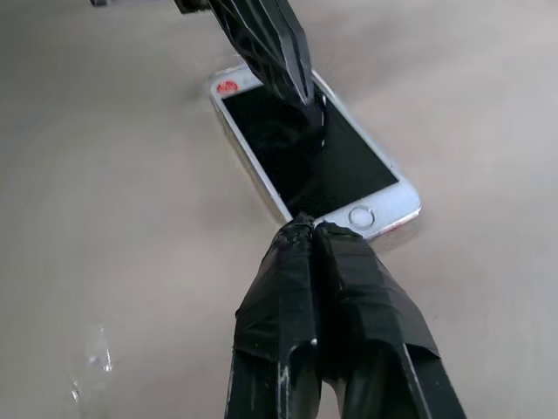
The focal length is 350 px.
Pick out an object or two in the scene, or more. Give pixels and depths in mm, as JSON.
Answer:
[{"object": "home button", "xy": [361, 216], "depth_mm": 148}]

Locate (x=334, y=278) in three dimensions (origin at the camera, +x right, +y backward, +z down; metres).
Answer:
(0.012, -0.067, 0.013)

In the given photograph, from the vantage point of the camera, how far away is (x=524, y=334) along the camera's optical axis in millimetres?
125

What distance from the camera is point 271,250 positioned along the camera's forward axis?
8.3cm

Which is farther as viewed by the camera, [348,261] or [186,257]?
[186,257]

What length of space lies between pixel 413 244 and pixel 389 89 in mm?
88

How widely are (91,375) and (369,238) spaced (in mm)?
121

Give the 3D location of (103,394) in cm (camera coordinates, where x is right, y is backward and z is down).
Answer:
(-6.3, -12.5, 6.8)

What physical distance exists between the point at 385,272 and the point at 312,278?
1.5 cm

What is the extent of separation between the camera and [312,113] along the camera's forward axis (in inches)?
6.91

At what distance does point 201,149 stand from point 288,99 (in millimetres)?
50

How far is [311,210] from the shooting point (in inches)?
5.93

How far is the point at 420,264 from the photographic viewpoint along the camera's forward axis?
14.0 cm

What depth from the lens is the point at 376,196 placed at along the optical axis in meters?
0.15

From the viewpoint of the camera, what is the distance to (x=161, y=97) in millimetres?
192

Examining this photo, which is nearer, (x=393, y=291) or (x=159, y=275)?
(x=393, y=291)

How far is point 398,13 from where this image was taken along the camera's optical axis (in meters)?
0.21

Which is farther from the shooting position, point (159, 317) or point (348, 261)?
point (159, 317)
